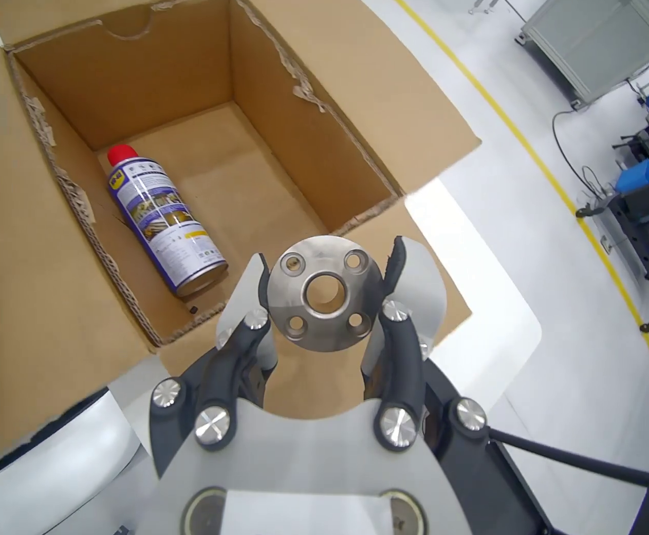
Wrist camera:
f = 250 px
What's the distance to the box seen at (165, 72) from the camera position, in mm? Digits only. -> 271
With point (438, 419) as zero, what's the depth of the can seen at (165, 222), in mm? Digits only. -> 176
Could you estimate how far point (462, 80) is from the camera, in mm? Digits only. -> 1687
Compute the depth of point (197, 90) in camera coordinates. Answer in mm. Digits only. -> 318
How far is point (56, 321) from where the picture was taken, in mm? Digits only. -> 134
